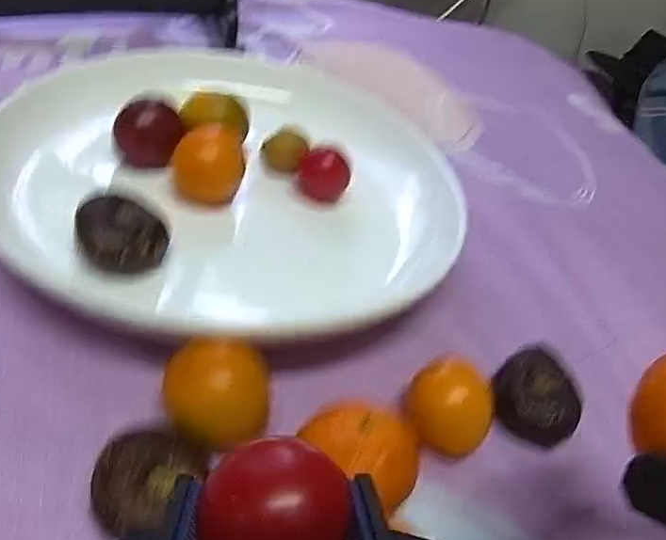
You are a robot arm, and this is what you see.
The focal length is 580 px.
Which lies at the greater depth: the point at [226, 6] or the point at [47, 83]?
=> The point at [226, 6] is more distant.
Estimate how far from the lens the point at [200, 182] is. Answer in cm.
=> Roughly 27.5 centimetres from the viewpoint.
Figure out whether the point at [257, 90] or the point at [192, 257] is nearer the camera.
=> The closer one is the point at [192, 257].
